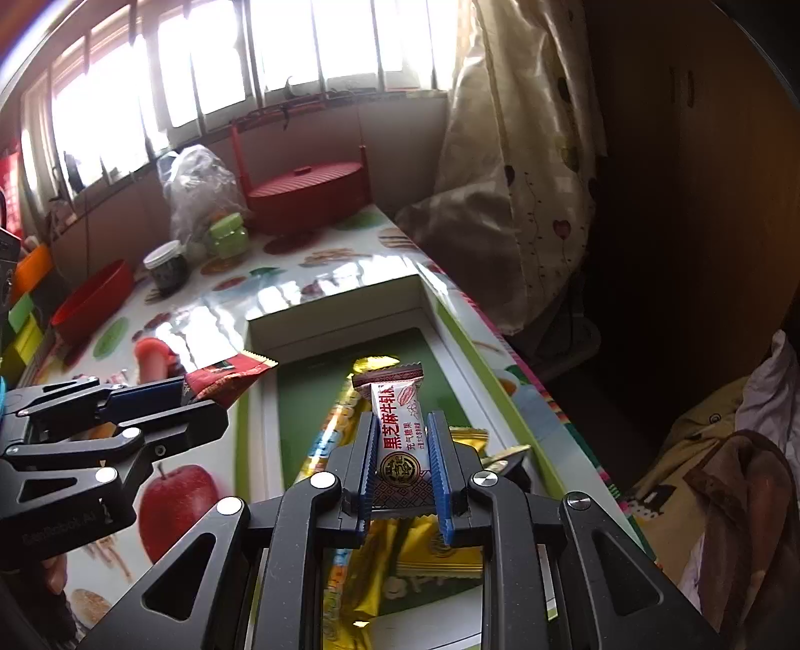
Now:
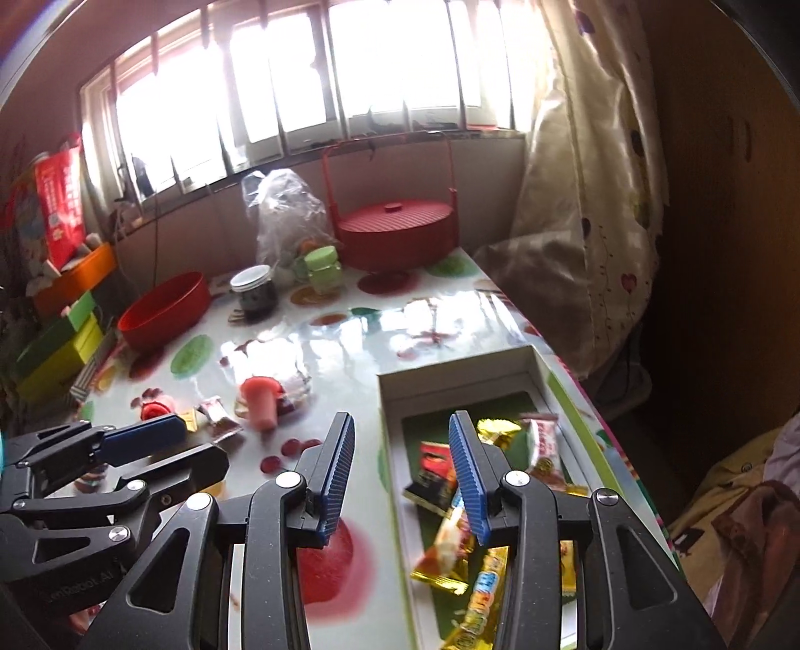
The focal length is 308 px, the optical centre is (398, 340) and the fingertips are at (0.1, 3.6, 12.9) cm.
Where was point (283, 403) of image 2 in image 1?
[175, 366]
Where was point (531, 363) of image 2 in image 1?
[422, 296]
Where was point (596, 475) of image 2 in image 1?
[499, 414]
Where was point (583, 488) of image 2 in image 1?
[484, 432]
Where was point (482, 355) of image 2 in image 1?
[361, 288]
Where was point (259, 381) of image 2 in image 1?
[148, 343]
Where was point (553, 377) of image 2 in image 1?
[442, 306]
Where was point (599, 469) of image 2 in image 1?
[501, 407]
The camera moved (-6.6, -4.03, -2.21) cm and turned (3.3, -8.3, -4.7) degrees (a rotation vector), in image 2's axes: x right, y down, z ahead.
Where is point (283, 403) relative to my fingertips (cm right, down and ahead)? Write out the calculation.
Match in image 1: (175, 366)
Lens distortion: too large to triangulate
Depth: about 29.6 cm
Right of the camera: about -11.9 cm
Down from the camera: about 6.5 cm
From the fingertips = (right, down, depth) - fingertips = (-11.9, 6.5, 29.6) - (0.1, 3.6, 12.9) = (-12.0, 2.9, 16.7) cm
Between the fingers? no
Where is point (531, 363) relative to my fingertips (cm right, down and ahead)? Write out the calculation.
Match in image 1: (422, 296)
Lens distortion: too large to triangulate
Depth: about 26.8 cm
Right of the camera: about 12.3 cm
Down from the camera: about 2.2 cm
From the fingertips = (right, down, depth) - fingertips = (12.3, 2.2, 26.8) - (0.1, 3.6, 12.9) = (12.2, -1.4, 13.9) cm
Between the fingers? no
